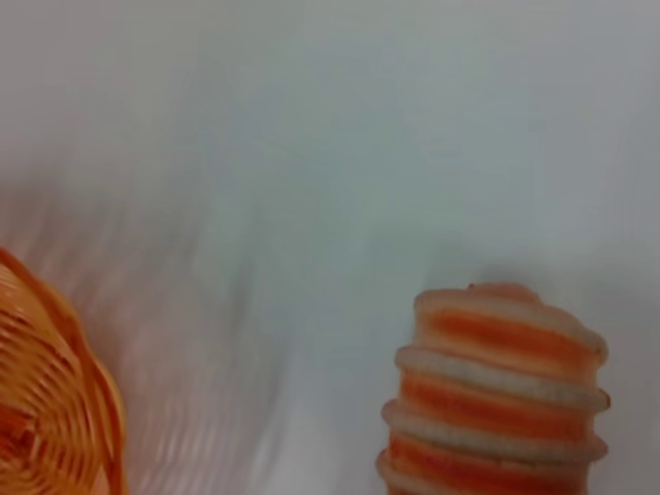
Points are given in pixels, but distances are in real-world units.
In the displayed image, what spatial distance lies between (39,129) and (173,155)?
0.190ft

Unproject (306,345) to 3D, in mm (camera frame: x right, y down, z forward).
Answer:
(-11, 35, 224)

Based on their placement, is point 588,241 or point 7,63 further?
point 7,63

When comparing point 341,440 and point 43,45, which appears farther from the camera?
point 43,45

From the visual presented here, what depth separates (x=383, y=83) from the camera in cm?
23.1

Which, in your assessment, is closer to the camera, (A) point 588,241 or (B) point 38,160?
(A) point 588,241

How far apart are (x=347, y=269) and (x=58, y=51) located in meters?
0.148

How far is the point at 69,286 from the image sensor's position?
0.242 meters

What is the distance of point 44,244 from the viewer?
245mm

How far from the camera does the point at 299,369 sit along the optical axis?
0.223 metres

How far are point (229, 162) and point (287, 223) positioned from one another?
0.033 meters

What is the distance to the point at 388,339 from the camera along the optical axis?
220mm

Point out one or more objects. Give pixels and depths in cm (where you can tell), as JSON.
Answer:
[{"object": "long bread", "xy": [500, 393]}, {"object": "basket", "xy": [52, 413], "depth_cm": 23.2}]

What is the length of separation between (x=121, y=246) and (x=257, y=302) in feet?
0.191

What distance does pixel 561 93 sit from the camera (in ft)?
0.722

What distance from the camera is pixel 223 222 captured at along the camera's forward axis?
0.770ft

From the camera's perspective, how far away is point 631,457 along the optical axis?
20.3cm

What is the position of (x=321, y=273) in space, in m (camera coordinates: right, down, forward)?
(-0.006, 0.009, 0.226)
